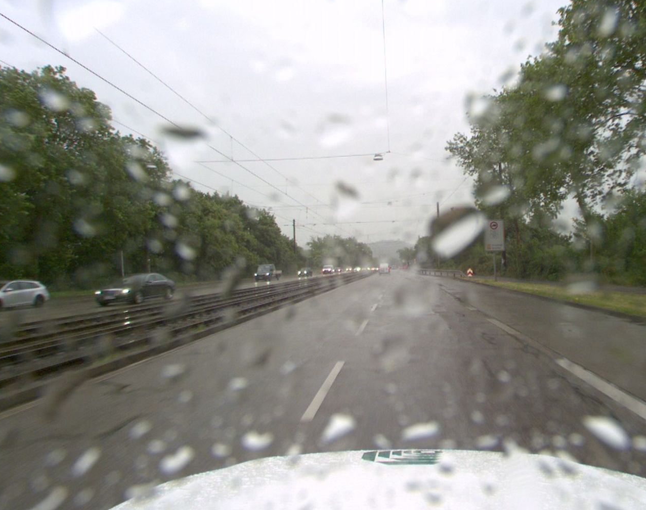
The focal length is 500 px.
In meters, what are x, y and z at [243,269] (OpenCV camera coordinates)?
(-11.27, 2.20, 77.99)

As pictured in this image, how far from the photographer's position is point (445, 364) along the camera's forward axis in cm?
736

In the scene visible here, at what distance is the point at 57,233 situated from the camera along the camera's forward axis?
4375 centimetres

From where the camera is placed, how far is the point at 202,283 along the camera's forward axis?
64.5 meters

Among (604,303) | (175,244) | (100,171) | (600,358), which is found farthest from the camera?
(175,244)

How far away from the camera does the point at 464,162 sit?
46.4 m

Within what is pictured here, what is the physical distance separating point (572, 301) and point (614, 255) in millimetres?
15455

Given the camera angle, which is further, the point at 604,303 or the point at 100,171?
the point at 100,171

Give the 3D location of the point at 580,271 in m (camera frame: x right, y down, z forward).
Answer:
(17.69, 1.14, 31.59)

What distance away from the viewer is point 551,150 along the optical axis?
23.0m

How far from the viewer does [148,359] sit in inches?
355

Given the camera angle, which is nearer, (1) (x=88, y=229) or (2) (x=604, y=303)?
(2) (x=604, y=303)

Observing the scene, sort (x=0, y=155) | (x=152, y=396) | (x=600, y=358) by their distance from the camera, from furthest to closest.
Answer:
(x=0, y=155) → (x=600, y=358) → (x=152, y=396)

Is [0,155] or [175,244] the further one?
[175,244]

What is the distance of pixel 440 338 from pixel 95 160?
39.2 meters

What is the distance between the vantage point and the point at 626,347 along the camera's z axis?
8141 mm

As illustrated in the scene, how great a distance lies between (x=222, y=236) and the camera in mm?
69102

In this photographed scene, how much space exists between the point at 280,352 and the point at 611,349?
5.86 metres

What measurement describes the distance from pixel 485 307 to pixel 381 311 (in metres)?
3.68

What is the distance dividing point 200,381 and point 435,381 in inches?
126

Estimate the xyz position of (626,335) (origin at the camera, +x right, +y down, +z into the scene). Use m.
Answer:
(6.31, 1.66, 9.45)

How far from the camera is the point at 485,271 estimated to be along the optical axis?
5529 cm

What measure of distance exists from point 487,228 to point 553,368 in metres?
31.1
